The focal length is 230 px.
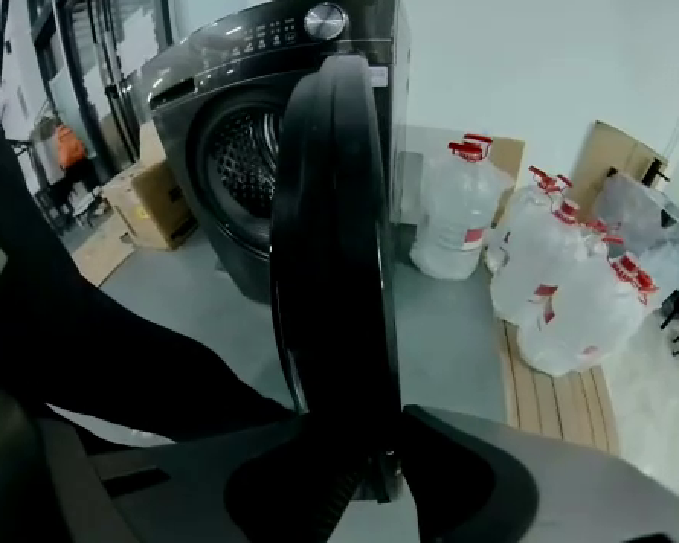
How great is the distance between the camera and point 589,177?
757mm

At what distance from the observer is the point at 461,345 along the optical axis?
2.244 feet

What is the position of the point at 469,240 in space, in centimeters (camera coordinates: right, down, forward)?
(45.6, -12.0, 73.7)

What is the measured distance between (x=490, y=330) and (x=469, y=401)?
284mm

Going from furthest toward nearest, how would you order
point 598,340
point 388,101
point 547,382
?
point 547,382 > point 598,340 > point 388,101

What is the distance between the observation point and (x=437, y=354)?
0.680 m

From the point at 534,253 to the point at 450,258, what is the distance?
30.9 cm

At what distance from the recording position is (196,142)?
1.634 ft

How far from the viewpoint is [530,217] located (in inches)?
25.09

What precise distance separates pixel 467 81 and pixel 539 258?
0.844m

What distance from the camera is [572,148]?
2.407ft

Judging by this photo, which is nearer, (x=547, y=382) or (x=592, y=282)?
(x=592, y=282)

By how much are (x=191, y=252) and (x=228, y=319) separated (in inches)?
24.86

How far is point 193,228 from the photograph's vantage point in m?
1.424

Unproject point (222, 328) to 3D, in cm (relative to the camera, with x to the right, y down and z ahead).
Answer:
(-46.2, 21.3, 86.5)

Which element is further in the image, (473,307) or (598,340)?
(473,307)

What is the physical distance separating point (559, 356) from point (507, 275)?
35.2 centimetres

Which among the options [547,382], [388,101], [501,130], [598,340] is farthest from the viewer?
[501,130]

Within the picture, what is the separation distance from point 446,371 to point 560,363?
1.396 feet

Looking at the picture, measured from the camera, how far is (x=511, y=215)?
0.762 m

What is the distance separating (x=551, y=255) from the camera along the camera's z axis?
0.543 meters

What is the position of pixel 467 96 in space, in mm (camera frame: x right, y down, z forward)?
(537, -817, 817)

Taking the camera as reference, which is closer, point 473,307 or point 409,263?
point 473,307
